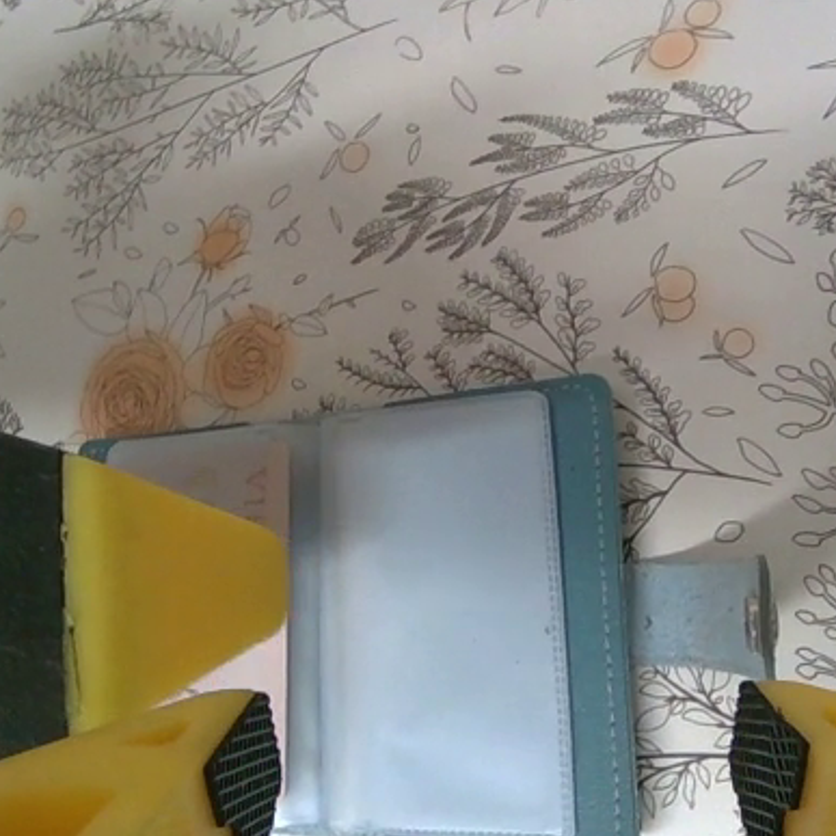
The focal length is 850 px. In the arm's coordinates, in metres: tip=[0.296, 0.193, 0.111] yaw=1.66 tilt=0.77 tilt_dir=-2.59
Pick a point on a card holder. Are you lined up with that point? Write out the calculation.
Card holder: pixel (461, 690)
Spot straight below the gripper: (677, 664)
Gap right in the image ≈ -0.047 m
Gap up in the image ≈ -0.005 m
Image right, in the arm's axes = (cos(yaw), sin(yaw)) = (cos(1.66), sin(1.66)) = (-0.089, 0.996)
Image up, in the arm's axes = (-sin(yaw), cos(yaw)) = (-0.996, -0.089)
Move = gap right · image right + gap up · image up = -0.047 · (-0.089, 0.996) + (-0.005) · (-0.996, -0.089) = (0.009, -0.046) m
Goal = tip + move = (0.296, 0.193) + (0.009, -0.046) = (0.305, 0.147) m
Length of the move = √(0.009² + (-0.046)²) = 0.047 m
Lined up (within 0.02 m)? 0.047 ≥ 0.02, so no
